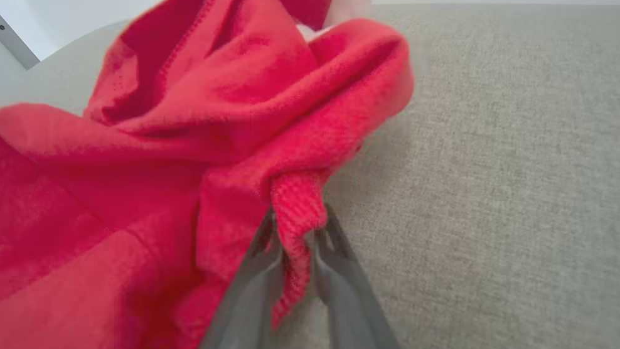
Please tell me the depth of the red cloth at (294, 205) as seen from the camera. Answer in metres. roughly 0.090 metres
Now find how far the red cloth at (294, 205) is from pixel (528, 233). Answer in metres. roughly 0.077 metres
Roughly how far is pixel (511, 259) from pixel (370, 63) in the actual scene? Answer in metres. roughly 0.074 metres
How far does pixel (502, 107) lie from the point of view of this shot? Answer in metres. roughly 0.136 metres
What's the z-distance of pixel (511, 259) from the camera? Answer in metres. roughly 0.092 metres
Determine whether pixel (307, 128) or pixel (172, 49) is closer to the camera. pixel (307, 128)
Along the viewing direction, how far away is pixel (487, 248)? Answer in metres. roughly 0.096 metres
